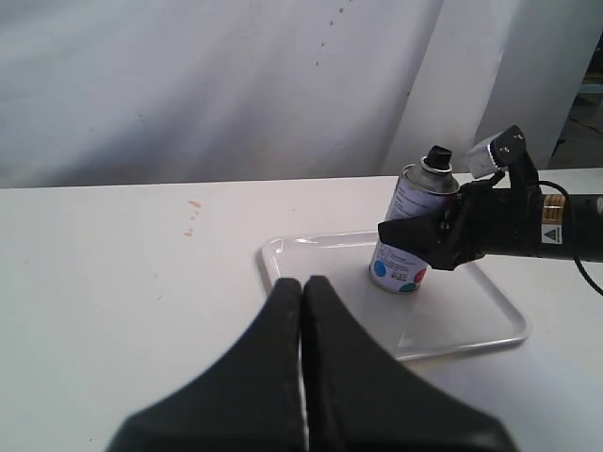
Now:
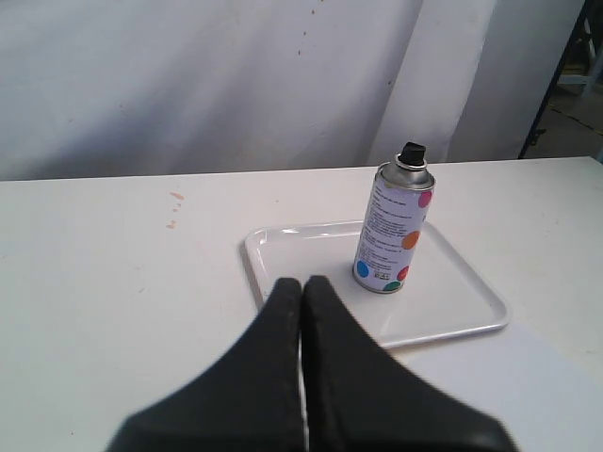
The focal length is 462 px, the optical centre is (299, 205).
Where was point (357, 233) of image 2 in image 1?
[373, 243]
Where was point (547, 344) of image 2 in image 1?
[570, 359]
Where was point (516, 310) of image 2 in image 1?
[537, 323]
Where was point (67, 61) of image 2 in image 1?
[89, 71]
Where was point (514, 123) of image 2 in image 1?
[534, 135]
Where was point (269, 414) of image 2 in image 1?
on the gripper
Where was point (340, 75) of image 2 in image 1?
[357, 86]
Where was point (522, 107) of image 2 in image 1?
[541, 118]
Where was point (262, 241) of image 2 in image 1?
[278, 250]
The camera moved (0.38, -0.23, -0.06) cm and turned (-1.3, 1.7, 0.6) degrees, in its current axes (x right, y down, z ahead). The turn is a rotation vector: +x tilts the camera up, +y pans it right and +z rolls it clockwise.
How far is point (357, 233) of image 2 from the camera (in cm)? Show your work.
In image 1: (373, 243)
Lens distortion: small
Without the rotation = (373, 243) rotated by (1.3, -1.7, -0.6) degrees = (359, 232)
Shift in x = 359 - 357 = 2 px, too small to triangulate
Depth ≈ 64.2 cm
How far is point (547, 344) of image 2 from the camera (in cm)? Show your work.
In image 1: (570, 359)
Lens distortion: small
Without the rotation = (570, 359) rotated by (1.3, -1.7, -0.6) degrees = (552, 342)
Shift in x = 552 - 547 = 5 px, too small to triangulate
Depth ≈ 50.5 cm
